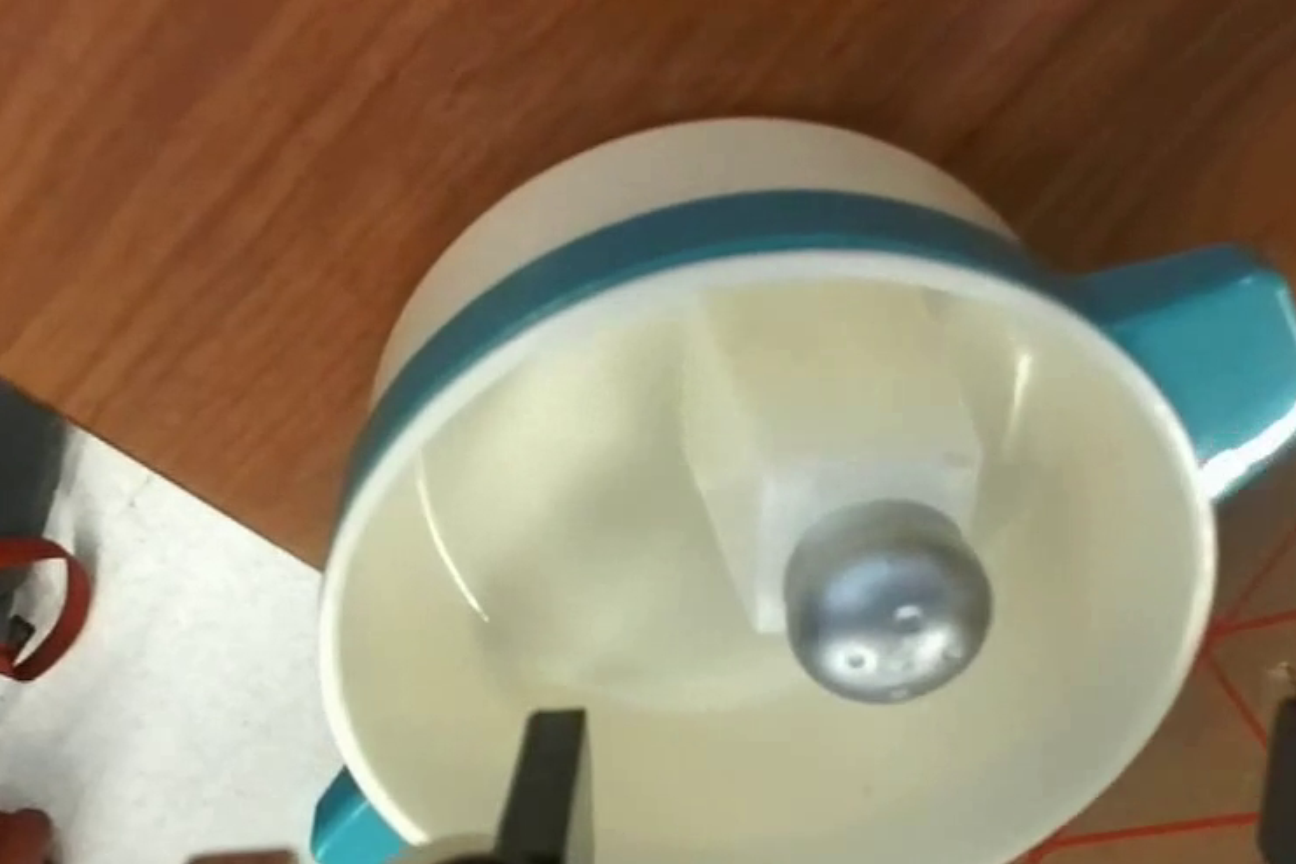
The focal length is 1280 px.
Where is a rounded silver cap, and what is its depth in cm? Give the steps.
Pixel: (889, 595)
Opposite edges: (785, 608), (991, 595)
Size in the image = √((991 − 785)² + (608 − 595)²) = 206 px
True size ≈ 2.5 cm
Depth = focal length × true size ÷ size in the image = 1280 × 2.5 ÷ 206 = 15.5 cm
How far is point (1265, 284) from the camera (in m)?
0.151
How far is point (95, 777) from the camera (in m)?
1.255
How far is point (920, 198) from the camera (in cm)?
16.3
